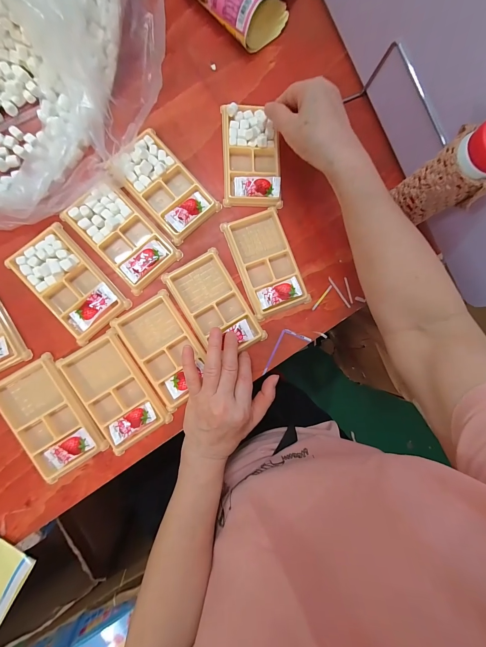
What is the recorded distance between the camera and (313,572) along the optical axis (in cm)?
19.1

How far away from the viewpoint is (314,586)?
183 millimetres

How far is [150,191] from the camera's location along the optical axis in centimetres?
35.5

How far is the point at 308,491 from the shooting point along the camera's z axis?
0.264 m

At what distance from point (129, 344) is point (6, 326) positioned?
14.7 centimetres

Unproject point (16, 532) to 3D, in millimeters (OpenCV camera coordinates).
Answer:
(-271, 250, 329)

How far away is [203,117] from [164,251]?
19.7cm

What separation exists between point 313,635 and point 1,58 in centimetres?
62.2

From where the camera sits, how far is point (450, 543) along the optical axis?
0.160 metres

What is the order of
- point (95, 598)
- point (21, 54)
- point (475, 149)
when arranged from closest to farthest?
point (475, 149) → point (21, 54) → point (95, 598)

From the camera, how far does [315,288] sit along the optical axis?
1.258 ft

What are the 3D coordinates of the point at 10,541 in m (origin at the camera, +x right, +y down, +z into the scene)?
(-0.276, 0.259, 0.327)

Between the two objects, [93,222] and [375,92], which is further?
[375,92]

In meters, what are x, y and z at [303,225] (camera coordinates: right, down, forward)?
(0.085, -0.137, 0.386)

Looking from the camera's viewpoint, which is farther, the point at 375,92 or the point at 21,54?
the point at 375,92

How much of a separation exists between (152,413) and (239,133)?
1.258ft

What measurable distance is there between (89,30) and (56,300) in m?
0.309

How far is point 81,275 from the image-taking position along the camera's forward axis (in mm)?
353

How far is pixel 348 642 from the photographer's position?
0.153 metres

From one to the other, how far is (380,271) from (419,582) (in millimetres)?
255

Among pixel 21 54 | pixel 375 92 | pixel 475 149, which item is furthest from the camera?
pixel 375 92

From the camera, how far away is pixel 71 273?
0.338 m
